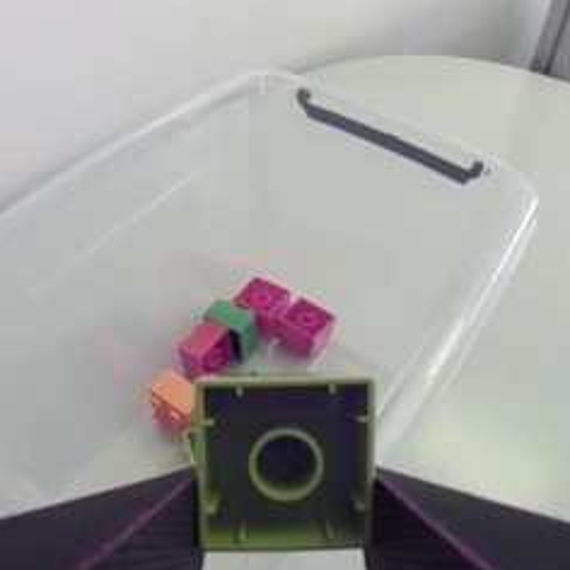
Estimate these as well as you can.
The bricks located at (x=242, y=336) and the lime green brick located at (x=286, y=452) sit about 26.8 centimetres from each other.
In this photo, of the lime green brick and the bricks, the more distant one is the bricks.
To grasp the lime green brick, the gripper must open about 3.3 centimetres.
